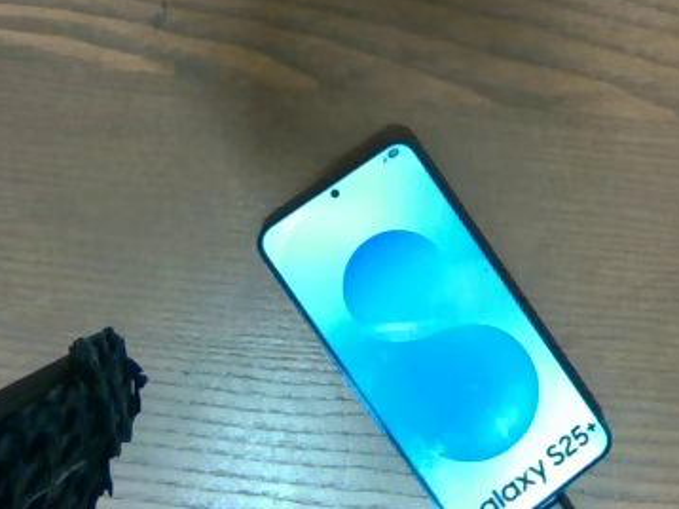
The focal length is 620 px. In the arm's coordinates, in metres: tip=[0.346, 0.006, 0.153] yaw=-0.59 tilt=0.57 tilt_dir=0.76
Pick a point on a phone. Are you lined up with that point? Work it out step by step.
Phone: at (385, 264)
Where the gripper would land: (367, 289)
Error right in the image ≈ 0.007 m
Error up in the image ≈ 0.009 m
Image right, in the arm's axes = (cos(yaw), sin(yaw)) = (cos(-0.59), sin(-0.59)) = (0.831, -0.556)
Image up, in the arm's axes = (-sin(yaw), cos(yaw)) = (0.556, 0.831)
Move = error right · image right + error up · image up = 0.007 · (0.831, -0.556) + 0.009 · (0.556, 0.831) = (0.011, 0.004) m
Target = tip + move = (0.346, 0.006) + (0.011, 0.004) = (0.357, 0.010) m
Length of the move = √(0.011² + 0.004²) = 0.012 m
Lined up (within 0.02 m)? 0.012 < 0.02, so yes
